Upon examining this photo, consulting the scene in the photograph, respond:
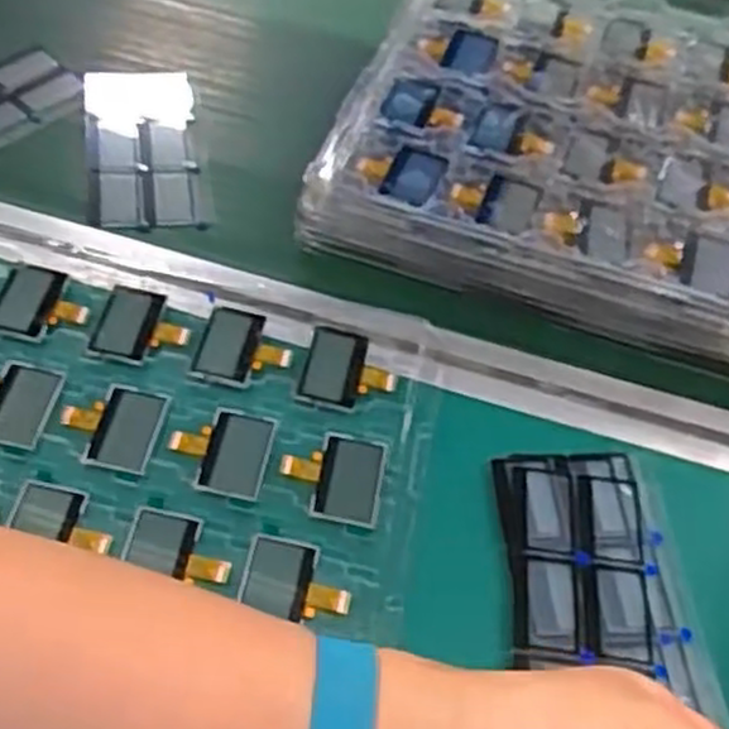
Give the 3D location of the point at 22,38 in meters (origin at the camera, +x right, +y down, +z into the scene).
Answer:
(-0.236, -0.225, 0.647)

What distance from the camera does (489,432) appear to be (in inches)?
18.85

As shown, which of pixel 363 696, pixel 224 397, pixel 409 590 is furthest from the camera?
pixel 224 397

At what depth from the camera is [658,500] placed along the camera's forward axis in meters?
0.466

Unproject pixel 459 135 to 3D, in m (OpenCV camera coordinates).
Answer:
(0.055, -0.133, 0.563)

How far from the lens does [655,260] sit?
51.9 cm

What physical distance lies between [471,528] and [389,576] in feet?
0.153

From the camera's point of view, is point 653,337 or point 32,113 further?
point 32,113

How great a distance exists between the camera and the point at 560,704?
0.292 meters

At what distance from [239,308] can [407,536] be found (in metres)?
0.157

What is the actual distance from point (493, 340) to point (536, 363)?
0.086 ft

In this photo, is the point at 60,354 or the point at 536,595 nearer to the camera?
the point at 536,595

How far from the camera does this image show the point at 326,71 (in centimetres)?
65.2

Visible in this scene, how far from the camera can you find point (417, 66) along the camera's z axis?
0.597 metres

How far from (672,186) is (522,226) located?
0.101 m

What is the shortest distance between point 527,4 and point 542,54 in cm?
5.1

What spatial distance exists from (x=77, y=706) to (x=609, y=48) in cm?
53.1

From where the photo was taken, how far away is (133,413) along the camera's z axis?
46.1 centimetres

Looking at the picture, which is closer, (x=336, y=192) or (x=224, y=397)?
(x=224, y=397)

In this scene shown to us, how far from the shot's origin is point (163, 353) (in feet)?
1.574

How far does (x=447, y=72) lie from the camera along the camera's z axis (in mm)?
598

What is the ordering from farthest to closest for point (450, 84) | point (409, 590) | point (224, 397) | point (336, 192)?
point (450, 84) → point (336, 192) → point (224, 397) → point (409, 590)

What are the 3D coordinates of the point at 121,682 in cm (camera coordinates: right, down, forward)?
(-7.5, 9.9, 28.3)
